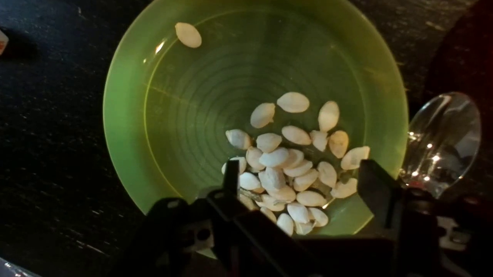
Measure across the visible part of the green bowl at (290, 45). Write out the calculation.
Physical size ≈ 18.4 cm
Opposite edges: (103, 113), (398, 71)
Size in pixels = √((398 - 103)² + (113 - 71)²) = 298 px
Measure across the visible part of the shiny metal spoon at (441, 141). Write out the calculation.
Physical size ≈ 3.8 cm
Opposite edges: (409, 128), (475, 156)
Size in pixels = √((475 - 409)² + (156 - 128)²) = 72 px
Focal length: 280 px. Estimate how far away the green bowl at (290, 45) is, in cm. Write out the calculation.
Distance from the camera = focal length × physical size / size in pixels = 280 × 18.4 / 298 = 17.3 cm
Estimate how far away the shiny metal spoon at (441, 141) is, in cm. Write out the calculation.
Distance from the camera = focal length × physical size / size in pixels = 280 × 3.8 / 72 = 14.8 cm
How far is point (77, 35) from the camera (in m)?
0.20
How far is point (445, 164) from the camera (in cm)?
16.3
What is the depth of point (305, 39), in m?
0.17
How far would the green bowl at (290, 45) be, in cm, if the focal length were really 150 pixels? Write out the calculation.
Distance from the camera = focal length × physical size / size in pixels = 150 × 18.4 / 298 = 9.3 cm
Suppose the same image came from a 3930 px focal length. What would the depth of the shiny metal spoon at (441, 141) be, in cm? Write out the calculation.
Distance from the camera = focal length × physical size / size in pixels = 3930 × 3.8 / 72 = 207.4 cm
